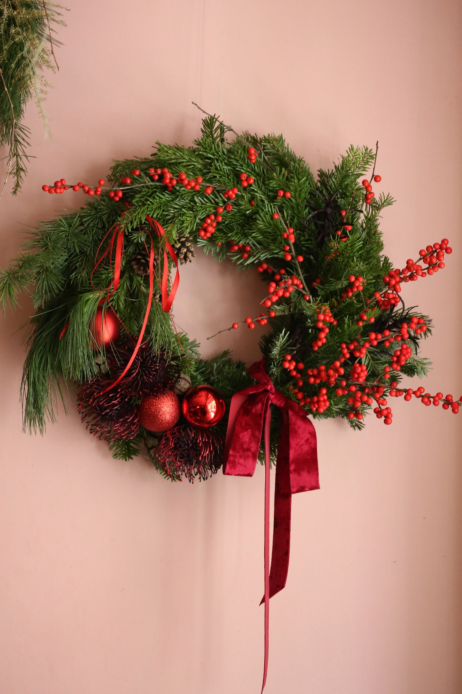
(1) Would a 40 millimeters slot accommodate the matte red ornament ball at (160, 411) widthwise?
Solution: no
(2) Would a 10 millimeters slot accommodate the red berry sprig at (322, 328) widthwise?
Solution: no
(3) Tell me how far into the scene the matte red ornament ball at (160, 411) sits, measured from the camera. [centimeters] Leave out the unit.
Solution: 82.0
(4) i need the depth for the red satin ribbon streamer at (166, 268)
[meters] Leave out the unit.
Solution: 0.798
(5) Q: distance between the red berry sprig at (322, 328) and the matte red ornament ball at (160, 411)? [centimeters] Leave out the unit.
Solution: 24.4
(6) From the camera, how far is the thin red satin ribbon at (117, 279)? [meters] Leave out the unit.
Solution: 0.784
